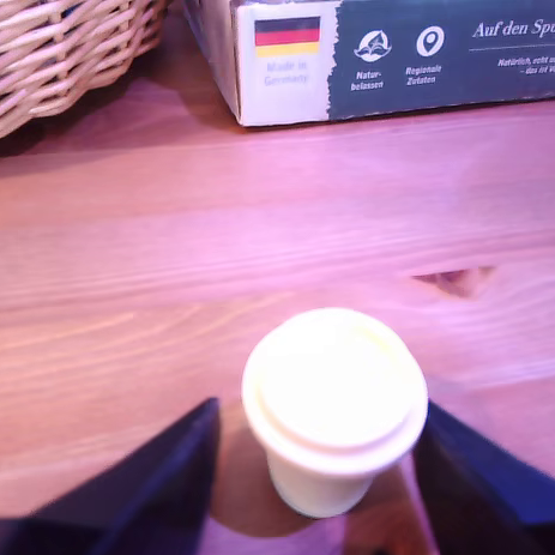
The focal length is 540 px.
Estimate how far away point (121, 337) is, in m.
0.168
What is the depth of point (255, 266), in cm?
19.3
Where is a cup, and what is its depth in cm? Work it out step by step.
Pixel: (336, 390)
Edge pixels: (262, 339), (389, 466)
Apparent span = √((389 - 262)² + (466 - 339)²) = 180 px
Real span ≈ 3.5 cm
Depth = focal length · real span / apparent span = 540 · 3.5 / 180 = 10.5 cm
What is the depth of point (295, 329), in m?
0.114
